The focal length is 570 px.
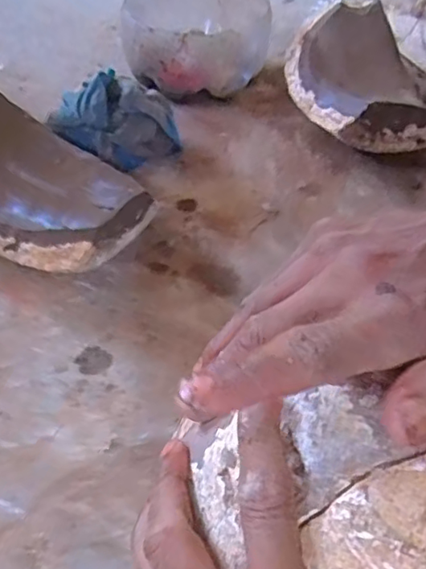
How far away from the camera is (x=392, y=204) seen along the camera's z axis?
0.801 meters

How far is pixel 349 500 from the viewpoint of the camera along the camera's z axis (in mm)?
206

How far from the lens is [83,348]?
61.4 cm

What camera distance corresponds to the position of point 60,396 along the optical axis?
575 mm

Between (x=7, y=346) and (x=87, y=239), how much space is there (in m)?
0.145

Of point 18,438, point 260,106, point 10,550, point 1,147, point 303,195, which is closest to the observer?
point 10,550

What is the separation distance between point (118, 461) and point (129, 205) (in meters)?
0.267

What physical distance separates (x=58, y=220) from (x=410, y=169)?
0.520 m

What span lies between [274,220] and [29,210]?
31.2 centimetres

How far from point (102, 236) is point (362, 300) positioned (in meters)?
0.419

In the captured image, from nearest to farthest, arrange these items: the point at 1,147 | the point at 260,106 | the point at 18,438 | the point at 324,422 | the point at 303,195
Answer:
1. the point at 324,422
2. the point at 18,438
3. the point at 1,147
4. the point at 303,195
5. the point at 260,106

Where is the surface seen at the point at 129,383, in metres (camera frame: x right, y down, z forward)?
(-0.088, 0.103, 0.594)

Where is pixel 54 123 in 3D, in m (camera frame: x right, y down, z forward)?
(-0.212, -0.214, 0.748)

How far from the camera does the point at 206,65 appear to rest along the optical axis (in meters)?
0.869

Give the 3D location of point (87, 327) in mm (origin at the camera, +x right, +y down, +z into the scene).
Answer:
(-141, 48, 634)

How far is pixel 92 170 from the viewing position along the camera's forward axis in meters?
0.681

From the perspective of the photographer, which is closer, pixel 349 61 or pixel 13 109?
pixel 13 109

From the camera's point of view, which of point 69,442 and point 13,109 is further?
point 13,109

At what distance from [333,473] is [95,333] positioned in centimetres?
45.2

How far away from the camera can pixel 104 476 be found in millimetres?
529

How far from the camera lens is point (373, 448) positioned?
218 millimetres

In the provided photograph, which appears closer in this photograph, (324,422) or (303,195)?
(324,422)

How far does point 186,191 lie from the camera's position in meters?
0.785
